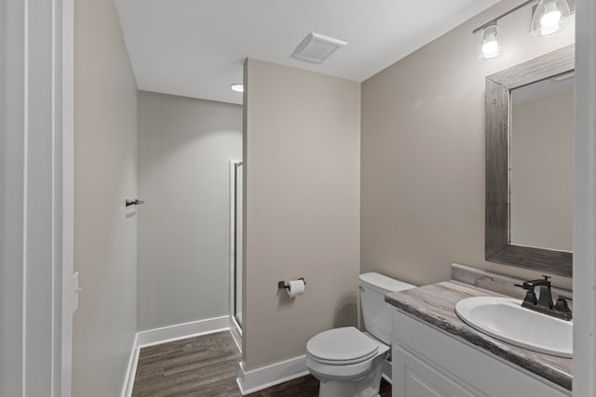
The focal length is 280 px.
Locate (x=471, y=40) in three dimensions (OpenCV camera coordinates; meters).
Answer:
(0.97, -0.89, 1.54)

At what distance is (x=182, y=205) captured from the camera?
267cm

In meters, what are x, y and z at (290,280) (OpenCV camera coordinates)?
(-0.06, 0.62, 2.09)

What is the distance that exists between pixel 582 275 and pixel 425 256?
1.50 metres

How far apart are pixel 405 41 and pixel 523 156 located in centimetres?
100

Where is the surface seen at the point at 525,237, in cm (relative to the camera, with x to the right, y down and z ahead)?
(109, 19, 132)

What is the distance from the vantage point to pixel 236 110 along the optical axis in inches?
113

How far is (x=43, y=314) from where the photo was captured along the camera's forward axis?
58cm

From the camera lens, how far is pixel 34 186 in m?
0.57

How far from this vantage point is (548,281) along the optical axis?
120cm

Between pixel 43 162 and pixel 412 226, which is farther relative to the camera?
pixel 412 226

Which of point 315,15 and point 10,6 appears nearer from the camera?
point 10,6

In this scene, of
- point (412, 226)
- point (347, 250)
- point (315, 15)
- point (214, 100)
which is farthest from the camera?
point (214, 100)

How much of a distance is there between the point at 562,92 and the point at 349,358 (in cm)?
166

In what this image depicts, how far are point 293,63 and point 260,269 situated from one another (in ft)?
5.01

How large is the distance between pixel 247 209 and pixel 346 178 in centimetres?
90

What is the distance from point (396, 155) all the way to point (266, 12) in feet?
4.10

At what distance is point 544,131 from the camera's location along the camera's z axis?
1274 millimetres

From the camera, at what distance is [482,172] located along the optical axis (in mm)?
1494

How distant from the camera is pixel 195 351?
2.42 meters

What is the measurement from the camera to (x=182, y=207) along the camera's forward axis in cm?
267

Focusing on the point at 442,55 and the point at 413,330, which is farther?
the point at 442,55

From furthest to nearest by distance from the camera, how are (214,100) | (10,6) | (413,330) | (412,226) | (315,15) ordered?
(214,100)
(412,226)
(315,15)
(413,330)
(10,6)
